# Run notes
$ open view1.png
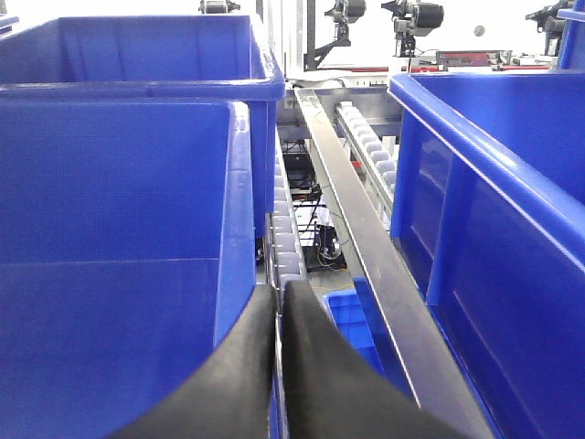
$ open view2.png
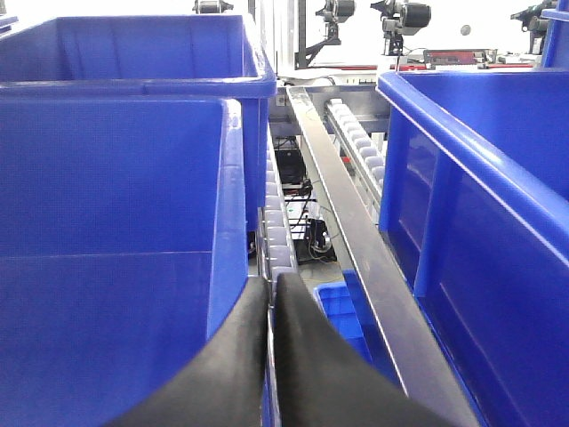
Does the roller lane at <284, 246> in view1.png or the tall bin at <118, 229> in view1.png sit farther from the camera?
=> the roller lane
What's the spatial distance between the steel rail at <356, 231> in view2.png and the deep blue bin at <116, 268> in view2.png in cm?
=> 23.3 centimeters
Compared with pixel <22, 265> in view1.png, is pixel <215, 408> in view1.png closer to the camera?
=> yes
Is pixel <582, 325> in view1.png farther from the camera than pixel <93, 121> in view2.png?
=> no
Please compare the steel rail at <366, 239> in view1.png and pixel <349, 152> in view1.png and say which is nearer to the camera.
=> the steel rail at <366, 239> in view1.png
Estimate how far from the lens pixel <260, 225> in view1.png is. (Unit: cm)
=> 51.9 centimeters
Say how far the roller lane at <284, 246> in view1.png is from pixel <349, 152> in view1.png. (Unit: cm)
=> 37.5 centimeters
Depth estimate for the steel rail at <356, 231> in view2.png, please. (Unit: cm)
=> 43.0 centimeters
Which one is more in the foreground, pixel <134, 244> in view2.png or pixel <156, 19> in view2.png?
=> pixel <134, 244> in view2.png
